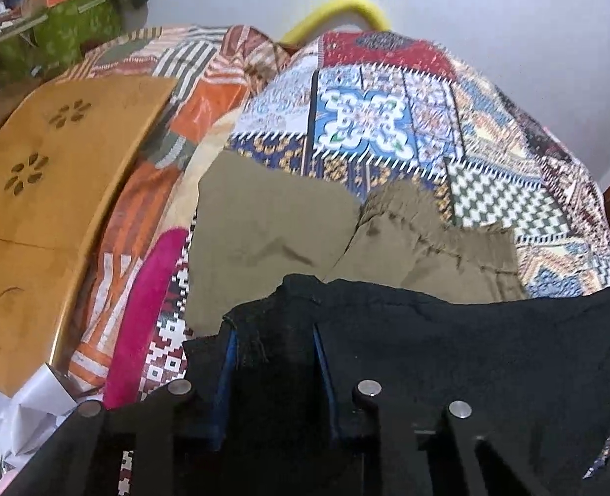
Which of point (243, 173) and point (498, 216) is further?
point (498, 216)

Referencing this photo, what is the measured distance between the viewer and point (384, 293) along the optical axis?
0.155 m

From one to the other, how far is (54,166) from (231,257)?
314mm

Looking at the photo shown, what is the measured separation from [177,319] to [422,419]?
0.178m

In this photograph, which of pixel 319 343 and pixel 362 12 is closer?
pixel 319 343

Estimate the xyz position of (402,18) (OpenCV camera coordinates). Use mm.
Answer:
(435, -949, 952)

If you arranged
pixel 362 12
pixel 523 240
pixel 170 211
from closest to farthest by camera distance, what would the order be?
pixel 170 211, pixel 523 240, pixel 362 12

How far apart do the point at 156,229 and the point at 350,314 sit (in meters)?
0.275

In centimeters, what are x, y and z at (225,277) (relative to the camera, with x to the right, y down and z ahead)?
(-4.9, 1.8, 18.6)

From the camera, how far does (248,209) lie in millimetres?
219

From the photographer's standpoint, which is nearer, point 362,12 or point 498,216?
point 498,216

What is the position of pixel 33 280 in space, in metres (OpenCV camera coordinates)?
(-0.273, 0.031, 0.215)

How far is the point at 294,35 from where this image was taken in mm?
1060

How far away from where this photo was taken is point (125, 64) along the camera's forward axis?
0.476m

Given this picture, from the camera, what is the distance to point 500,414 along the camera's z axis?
0.419 ft

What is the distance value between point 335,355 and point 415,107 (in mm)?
399

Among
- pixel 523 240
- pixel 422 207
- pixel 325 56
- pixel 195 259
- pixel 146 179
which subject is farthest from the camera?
pixel 325 56

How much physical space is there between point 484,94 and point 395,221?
457 millimetres

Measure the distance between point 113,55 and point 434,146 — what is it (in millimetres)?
707

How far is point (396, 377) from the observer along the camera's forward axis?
127 mm

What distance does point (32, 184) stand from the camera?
26.6 centimetres

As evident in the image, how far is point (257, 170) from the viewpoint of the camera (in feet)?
0.807

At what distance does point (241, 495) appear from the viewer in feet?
0.292
